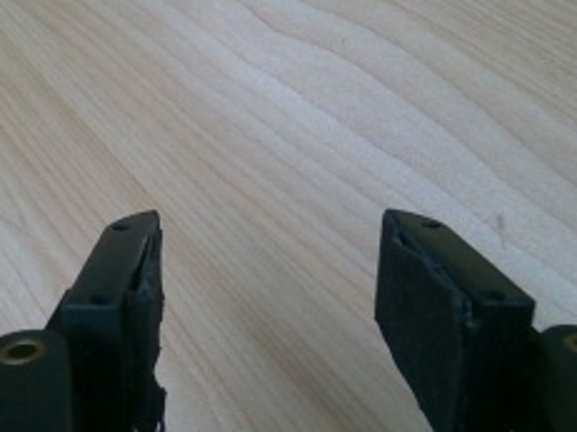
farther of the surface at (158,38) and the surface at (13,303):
The surface at (158,38).
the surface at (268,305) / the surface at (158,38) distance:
10.2 cm.
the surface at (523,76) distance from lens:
17.7 cm.
